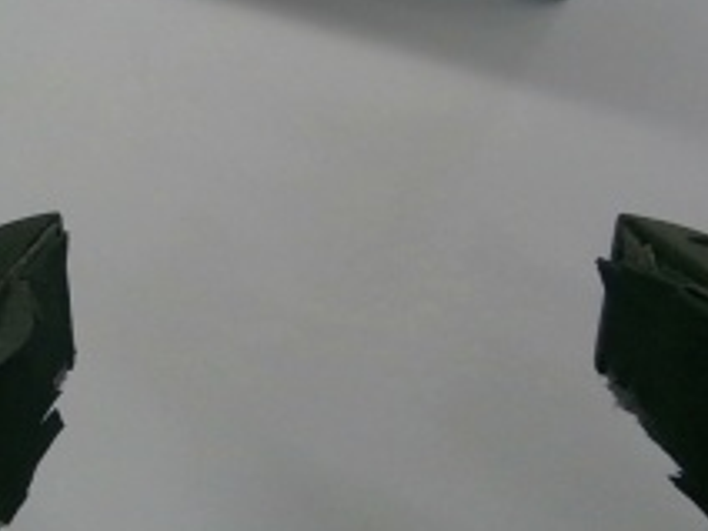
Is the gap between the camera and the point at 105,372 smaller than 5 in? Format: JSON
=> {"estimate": false}
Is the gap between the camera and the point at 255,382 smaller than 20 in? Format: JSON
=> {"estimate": true}
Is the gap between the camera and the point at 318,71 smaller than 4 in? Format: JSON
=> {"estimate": false}
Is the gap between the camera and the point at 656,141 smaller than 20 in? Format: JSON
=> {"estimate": true}
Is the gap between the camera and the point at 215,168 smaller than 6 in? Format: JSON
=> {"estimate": false}
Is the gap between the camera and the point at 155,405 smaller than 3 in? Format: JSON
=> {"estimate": false}
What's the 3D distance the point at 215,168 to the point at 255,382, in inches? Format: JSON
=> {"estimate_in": 2.9}
